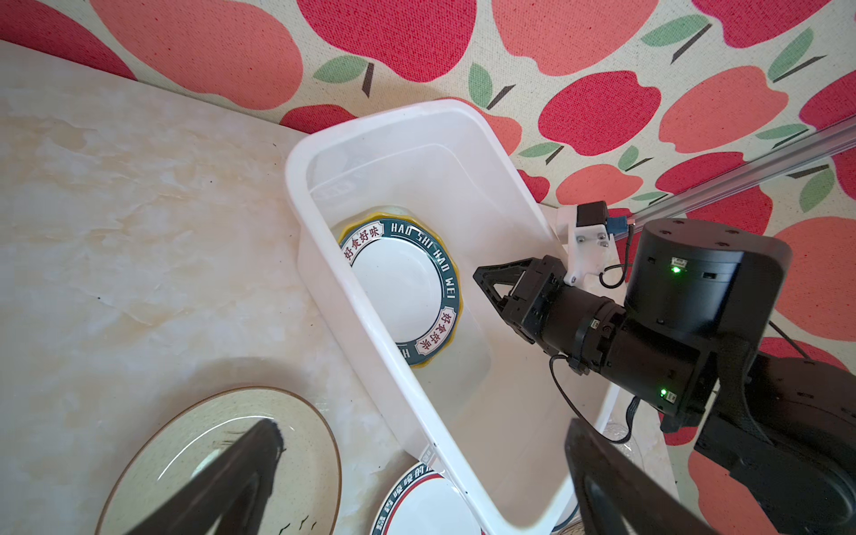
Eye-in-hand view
Question: depth check: moving the plastic bin at <297, 186> to the lettered plate at <397, 297>, does it go closer to the camera or farther from it?
Answer: farther

Question: The gripper won't move. Which way, right or left in this image, does the plastic bin at <297, 186> have to travel to get in line with it?
Answer: right

Question: In the image, is the plastic bin at <297, 186> up or down from the lettered plate at <397, 297>?
Answer: up

Question: Name the horizontal side of the gripper, as seen in the picture, where the lettered plate at <397, 297> is.
Answer: left

